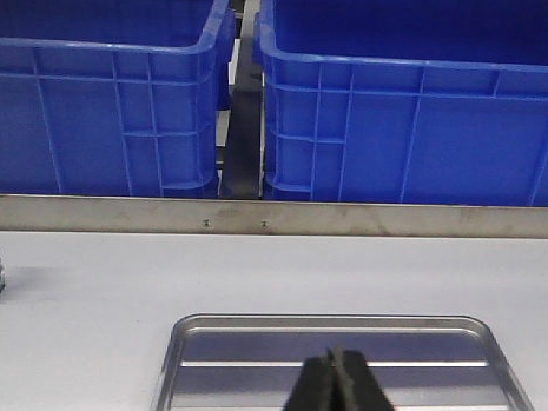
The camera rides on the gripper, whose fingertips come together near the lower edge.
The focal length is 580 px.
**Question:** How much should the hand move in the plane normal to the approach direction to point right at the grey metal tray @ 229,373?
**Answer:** Left: 6.9 cm, down: 15.1 cm.

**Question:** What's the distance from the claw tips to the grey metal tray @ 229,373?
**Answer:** Around 28.9 cm.

